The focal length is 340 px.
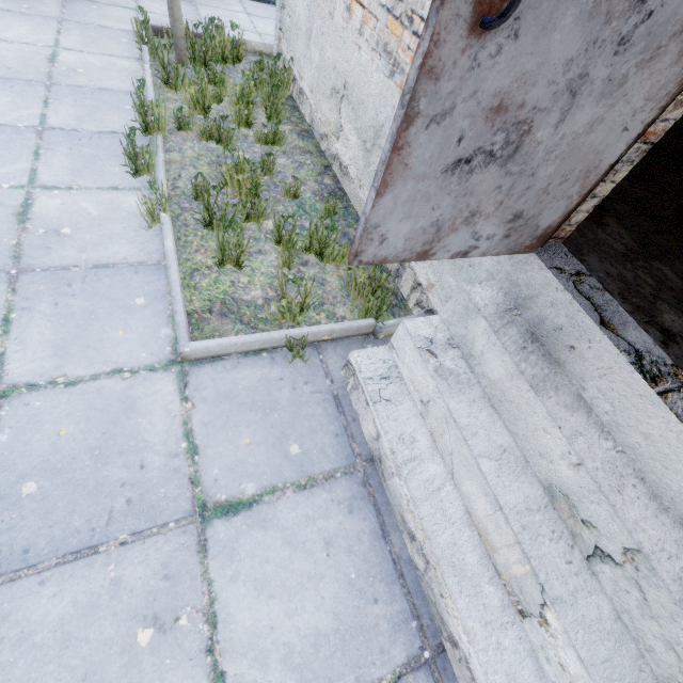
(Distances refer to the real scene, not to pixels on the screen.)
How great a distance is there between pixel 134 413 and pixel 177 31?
528 centimetres

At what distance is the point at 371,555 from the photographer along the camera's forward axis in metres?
1.98

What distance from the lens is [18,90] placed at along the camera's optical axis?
12.1ft

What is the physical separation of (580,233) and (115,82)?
17.8ft

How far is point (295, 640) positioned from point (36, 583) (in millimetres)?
1244

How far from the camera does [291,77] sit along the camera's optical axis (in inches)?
199

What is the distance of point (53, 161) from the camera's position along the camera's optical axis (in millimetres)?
3197

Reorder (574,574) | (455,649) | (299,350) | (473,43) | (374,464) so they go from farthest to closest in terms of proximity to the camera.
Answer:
1. (299,350)
2. (374,464)
3. (455,649)
4. (574,574)
5. (473,43)

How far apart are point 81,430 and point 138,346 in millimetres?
622

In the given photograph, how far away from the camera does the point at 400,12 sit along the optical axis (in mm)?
2732

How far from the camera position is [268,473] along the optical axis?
2.10m

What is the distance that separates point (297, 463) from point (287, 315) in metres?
1.14

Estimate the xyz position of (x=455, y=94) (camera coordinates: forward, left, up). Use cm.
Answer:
(105, -35, 76)

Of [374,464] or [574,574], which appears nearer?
[574,574]

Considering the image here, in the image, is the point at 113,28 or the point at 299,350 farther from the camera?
the point at 113,28

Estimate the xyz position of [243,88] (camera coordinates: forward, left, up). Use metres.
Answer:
(4.35, 1.24, 3.23)

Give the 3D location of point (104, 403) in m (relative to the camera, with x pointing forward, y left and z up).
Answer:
(2.10, 1.46, -0.38)

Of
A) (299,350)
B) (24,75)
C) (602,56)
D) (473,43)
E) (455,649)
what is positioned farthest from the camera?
(24,75)

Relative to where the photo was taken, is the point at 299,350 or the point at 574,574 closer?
the point at 574,574

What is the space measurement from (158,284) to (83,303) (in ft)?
1.66

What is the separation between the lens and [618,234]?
2.40m

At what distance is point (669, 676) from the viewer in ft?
4.57

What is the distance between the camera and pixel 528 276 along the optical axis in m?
2.04
